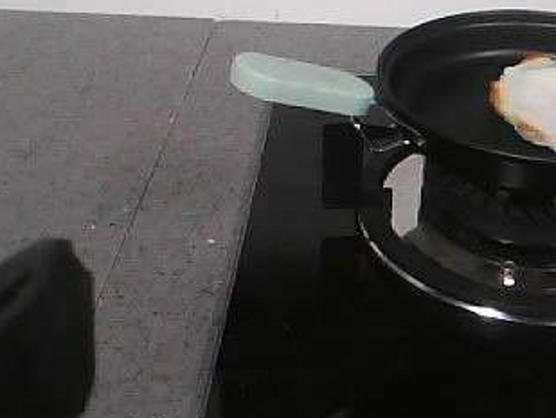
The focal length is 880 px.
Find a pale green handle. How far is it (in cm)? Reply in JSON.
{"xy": [272, 80], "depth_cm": 36.2}
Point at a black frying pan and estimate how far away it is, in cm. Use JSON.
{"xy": [438, 71], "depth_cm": 48.8}
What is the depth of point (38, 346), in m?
0.091
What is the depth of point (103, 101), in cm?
57.8
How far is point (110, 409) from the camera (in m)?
0.353
